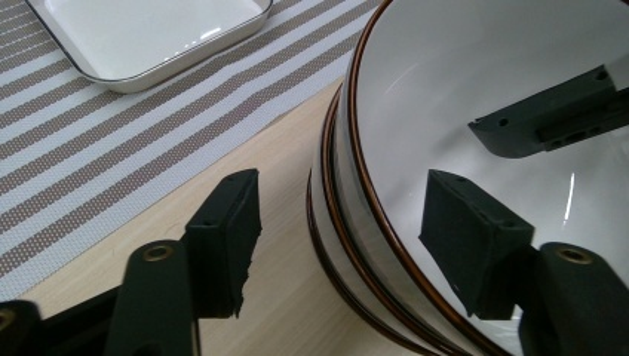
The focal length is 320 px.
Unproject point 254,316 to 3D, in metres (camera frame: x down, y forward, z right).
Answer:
(0.072, 0.166, -0.031)

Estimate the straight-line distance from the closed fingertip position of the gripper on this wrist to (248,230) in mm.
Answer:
37

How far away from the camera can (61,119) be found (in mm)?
208

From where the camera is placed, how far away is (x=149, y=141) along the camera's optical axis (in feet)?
0.676

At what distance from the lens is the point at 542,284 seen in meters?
0.061

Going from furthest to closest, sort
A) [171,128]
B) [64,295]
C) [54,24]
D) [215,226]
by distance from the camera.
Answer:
[54,24], [171,128], [64,295], [215,226]

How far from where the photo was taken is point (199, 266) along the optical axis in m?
0.073

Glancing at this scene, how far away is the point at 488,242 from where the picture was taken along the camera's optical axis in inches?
2.71

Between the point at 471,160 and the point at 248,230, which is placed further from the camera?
the point at 471,160

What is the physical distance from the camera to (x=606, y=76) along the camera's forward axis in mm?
92

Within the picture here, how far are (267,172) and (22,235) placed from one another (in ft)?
0.451

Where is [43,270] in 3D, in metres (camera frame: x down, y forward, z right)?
(0.049, 0.168, -0.142)

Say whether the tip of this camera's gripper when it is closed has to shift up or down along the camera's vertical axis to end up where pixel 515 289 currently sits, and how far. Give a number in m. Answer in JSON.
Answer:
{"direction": "down", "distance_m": 0.017}

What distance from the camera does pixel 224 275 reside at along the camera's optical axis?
0.240ft

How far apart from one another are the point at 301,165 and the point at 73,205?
0.443 ft

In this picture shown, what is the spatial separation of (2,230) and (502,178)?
271mm

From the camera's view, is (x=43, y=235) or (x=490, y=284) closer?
(x=490, y=284)

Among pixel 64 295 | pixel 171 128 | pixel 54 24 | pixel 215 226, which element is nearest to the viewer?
pixel 215 226

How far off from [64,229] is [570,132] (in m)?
0.234

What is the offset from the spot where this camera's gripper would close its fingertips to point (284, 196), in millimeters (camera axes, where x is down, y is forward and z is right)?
(4, 84, -28)

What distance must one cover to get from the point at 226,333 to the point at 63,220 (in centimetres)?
11.3

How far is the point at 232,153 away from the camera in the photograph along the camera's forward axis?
20.7 cm

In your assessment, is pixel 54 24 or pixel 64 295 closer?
pixel 64 295

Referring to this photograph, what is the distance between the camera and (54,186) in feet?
0.617

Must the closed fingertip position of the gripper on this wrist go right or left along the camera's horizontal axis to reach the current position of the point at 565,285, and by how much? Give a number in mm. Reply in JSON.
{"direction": "right", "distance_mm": 34}

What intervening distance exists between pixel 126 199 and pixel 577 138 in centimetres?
21.5

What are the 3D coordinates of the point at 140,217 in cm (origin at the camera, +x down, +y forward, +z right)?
(2.3, 18.4, -10.0)
